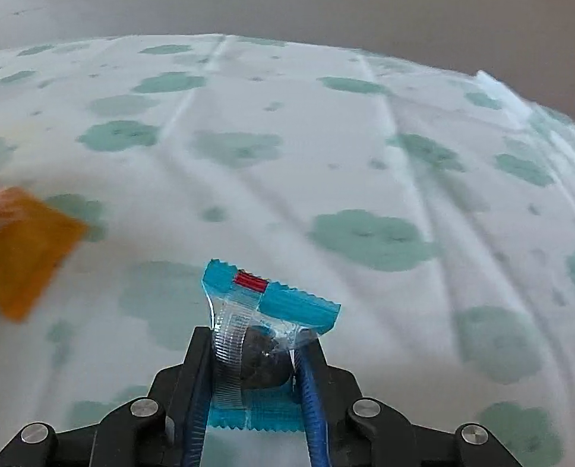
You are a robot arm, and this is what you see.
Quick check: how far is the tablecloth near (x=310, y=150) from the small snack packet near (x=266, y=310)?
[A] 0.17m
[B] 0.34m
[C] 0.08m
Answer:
A
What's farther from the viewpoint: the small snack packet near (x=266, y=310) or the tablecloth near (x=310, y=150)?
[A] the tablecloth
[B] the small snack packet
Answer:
A
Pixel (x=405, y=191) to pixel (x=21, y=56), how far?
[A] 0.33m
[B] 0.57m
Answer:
B
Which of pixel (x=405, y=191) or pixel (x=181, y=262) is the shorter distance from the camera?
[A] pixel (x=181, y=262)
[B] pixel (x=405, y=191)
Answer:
A
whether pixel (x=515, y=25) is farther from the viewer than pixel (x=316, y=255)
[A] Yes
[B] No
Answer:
A
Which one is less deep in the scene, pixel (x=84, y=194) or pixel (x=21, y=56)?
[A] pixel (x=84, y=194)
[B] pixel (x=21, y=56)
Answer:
A
